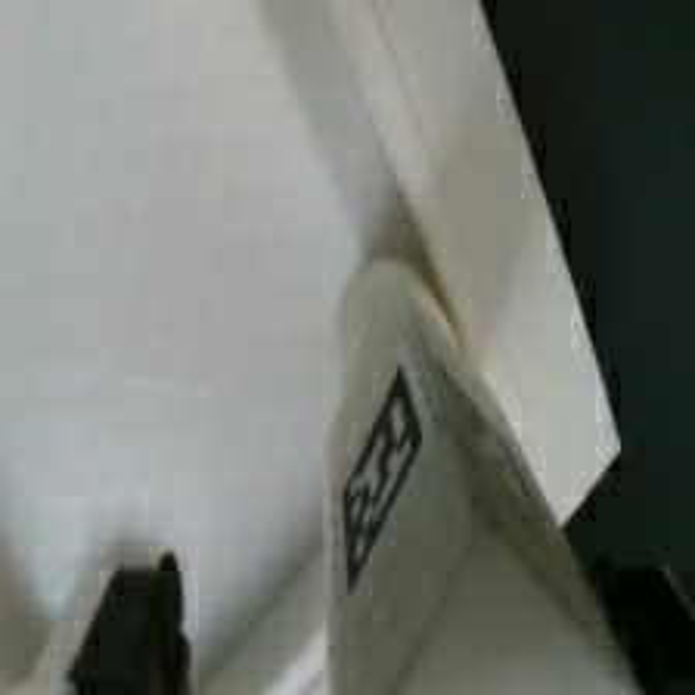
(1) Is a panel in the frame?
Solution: Yes.
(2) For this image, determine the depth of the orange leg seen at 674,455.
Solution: Not in view.
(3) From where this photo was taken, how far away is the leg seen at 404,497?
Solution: 7.8 centimetres.
